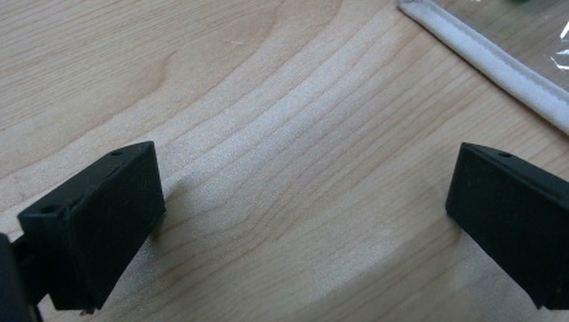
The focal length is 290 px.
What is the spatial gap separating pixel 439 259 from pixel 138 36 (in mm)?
139

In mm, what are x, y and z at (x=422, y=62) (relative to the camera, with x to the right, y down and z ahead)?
(56, -40, 118)

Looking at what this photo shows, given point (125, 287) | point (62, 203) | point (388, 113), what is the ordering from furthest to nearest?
1. point (388, 113)
2. point (125, 287)
3. point (62, 203)

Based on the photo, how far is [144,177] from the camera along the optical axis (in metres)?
0.076

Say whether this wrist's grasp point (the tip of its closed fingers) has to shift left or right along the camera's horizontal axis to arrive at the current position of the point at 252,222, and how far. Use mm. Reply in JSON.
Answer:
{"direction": "left", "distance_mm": 20}

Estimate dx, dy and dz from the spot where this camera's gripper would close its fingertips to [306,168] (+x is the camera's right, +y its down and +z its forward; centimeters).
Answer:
(-0.2, 0.1, -1.2)

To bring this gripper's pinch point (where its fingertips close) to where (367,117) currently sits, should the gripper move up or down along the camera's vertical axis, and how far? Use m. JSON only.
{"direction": "up", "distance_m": 0.018}

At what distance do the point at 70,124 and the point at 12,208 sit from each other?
1.28 inches

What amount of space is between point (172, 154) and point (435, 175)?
0.091 meters

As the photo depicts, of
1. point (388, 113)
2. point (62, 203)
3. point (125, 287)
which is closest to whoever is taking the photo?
point (62, 203)

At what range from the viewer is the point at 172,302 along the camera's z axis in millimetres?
83

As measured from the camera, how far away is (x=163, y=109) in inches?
4.24

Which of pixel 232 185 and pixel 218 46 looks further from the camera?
pixel 218 46

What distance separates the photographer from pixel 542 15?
128mm

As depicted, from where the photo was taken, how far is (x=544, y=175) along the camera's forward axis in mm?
62

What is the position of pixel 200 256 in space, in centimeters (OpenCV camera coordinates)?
(-2.6, 2.9, 8.9)

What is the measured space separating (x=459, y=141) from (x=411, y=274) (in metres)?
0.051

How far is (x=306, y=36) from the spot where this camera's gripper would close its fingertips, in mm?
55

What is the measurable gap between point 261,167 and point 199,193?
22 mm

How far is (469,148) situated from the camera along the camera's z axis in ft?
0.243

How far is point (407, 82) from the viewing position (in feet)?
0.374

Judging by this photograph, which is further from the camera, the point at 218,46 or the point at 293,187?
the point at 218,46

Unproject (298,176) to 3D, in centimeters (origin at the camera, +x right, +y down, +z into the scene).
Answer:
(0.5, 0.5, 9.9)

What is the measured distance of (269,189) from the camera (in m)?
0.097

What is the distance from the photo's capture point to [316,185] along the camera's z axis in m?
0.098

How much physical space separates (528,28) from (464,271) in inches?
4.34

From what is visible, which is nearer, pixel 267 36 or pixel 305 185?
pixel 305 185
